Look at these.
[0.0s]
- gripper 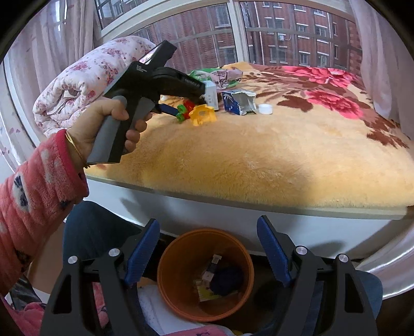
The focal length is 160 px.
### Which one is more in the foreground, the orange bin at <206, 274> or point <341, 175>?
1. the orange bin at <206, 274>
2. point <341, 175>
2

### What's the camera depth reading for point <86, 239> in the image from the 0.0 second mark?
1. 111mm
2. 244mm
2

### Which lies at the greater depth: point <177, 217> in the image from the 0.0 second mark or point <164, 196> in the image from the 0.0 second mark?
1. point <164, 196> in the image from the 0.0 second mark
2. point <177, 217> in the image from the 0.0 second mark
2

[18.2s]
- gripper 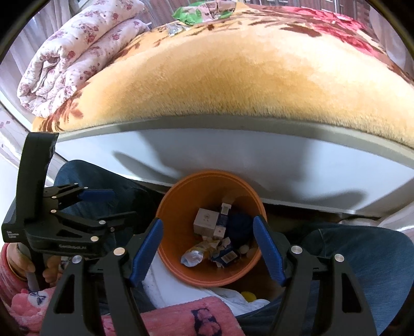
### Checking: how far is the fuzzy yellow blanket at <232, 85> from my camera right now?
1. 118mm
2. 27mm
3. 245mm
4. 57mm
1

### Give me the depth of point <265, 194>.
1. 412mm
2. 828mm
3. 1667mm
1

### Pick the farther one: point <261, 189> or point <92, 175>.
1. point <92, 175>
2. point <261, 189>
2

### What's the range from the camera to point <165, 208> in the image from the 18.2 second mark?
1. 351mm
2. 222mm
1

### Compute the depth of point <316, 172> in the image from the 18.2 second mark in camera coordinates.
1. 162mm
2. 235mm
2

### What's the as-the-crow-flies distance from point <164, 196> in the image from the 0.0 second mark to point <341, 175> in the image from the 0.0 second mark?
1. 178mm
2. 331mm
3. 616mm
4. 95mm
2

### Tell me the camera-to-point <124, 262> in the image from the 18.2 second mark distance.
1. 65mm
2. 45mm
1

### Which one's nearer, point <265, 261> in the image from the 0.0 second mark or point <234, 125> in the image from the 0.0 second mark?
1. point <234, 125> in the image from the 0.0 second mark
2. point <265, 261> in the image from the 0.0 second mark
1

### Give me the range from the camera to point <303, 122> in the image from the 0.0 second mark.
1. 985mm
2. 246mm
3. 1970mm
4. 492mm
2

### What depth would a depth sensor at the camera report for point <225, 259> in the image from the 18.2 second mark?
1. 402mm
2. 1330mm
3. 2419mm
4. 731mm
1

